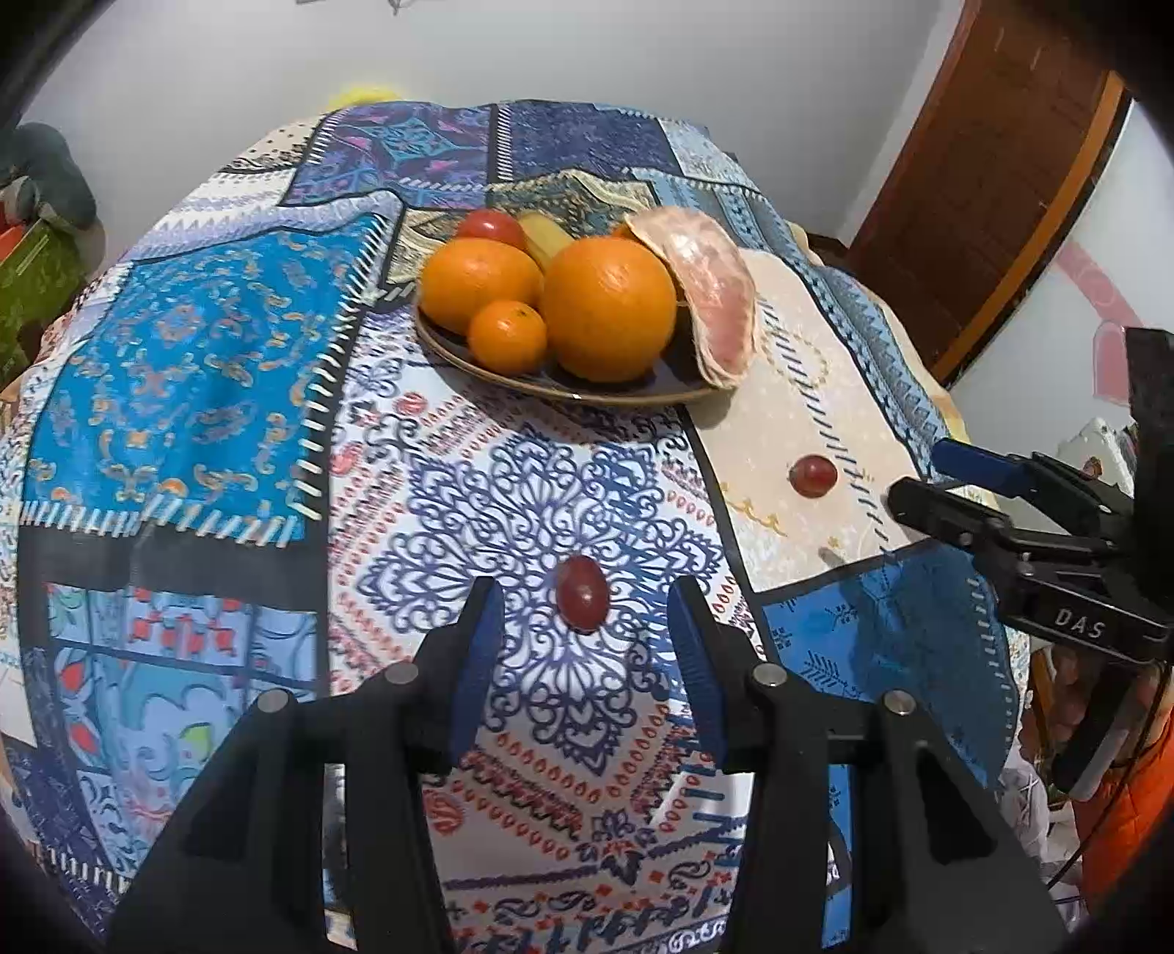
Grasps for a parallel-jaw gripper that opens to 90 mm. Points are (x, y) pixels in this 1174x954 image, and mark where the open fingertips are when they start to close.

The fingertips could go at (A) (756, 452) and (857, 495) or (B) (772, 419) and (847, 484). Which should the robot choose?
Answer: A

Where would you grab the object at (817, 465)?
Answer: [[798, 448], [823, 511]]

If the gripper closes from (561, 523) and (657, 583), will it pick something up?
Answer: No

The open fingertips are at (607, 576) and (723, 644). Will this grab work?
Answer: No

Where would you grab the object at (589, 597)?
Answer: [[525, 594], [634, 597]]

